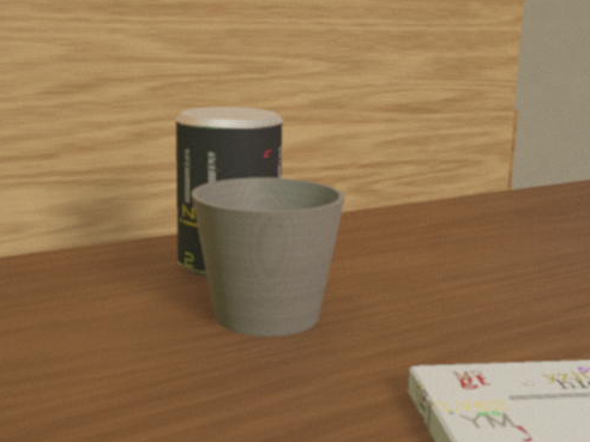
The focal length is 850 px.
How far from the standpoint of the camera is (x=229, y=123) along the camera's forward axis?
1.825ft

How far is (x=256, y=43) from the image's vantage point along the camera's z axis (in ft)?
2.804

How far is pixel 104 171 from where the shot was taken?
80.3cm

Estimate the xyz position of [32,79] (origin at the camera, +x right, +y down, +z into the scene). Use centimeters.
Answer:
(-23.0, -12.4, 74.9)

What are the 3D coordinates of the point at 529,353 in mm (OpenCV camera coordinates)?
(131, 75, 470)

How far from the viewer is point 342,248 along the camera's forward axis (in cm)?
66.2

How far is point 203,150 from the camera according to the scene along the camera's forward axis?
56.2 centimetres

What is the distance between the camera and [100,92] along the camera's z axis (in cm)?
78.3

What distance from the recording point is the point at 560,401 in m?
0.384

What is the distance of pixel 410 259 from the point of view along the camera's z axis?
2.095 ft
